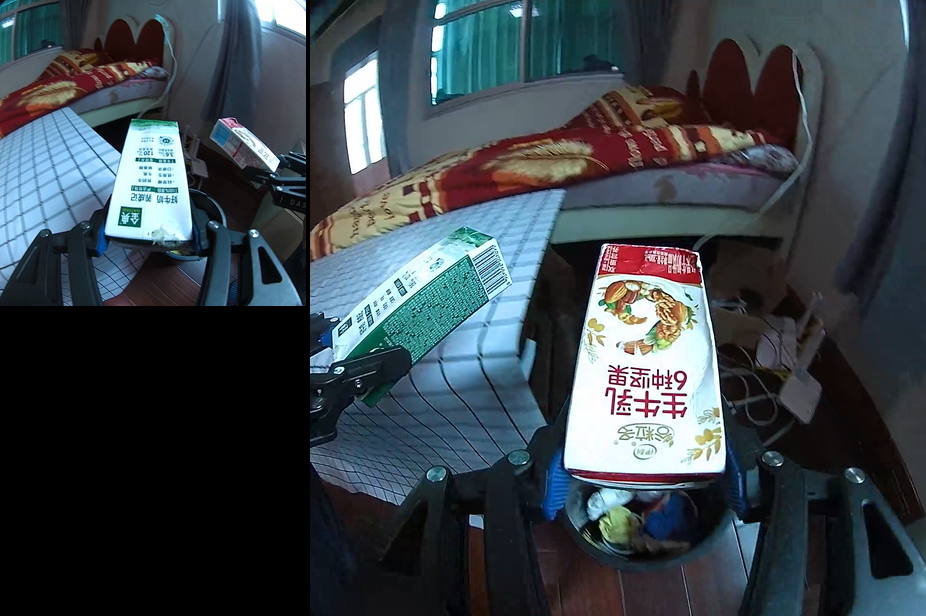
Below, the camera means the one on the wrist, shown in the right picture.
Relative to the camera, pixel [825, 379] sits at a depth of 0.674 meters.
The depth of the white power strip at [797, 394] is 0.617 meters.
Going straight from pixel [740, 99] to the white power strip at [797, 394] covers 1.181 meters.
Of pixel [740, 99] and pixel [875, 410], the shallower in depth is pixel [875, 410].
